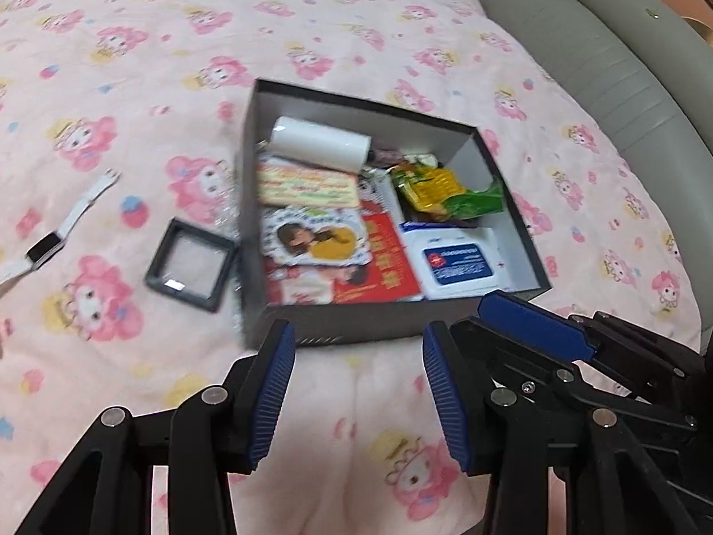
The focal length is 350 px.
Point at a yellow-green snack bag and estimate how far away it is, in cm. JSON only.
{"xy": [444, 193], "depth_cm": 37.3}
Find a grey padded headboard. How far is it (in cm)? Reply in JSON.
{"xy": [616, 55], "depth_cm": 66.8}
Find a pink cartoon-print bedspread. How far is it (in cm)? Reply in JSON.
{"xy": [128, 38], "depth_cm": 39.5}
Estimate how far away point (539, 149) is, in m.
0.60
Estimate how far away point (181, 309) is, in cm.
27.9
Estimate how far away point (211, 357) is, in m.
0.27
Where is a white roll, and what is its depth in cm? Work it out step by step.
Position in the image: (321, 147)
Endpoints: (271, 133), (368, 157)
Apparent size = √((368 − 271)² + (157 − 133)²) = 100 px
Actual size ≈ 10.3 cm
Depth = focal length × actual size ÷ apparent size = 350 × 10.3 ÷ 100 = 36.1 cm
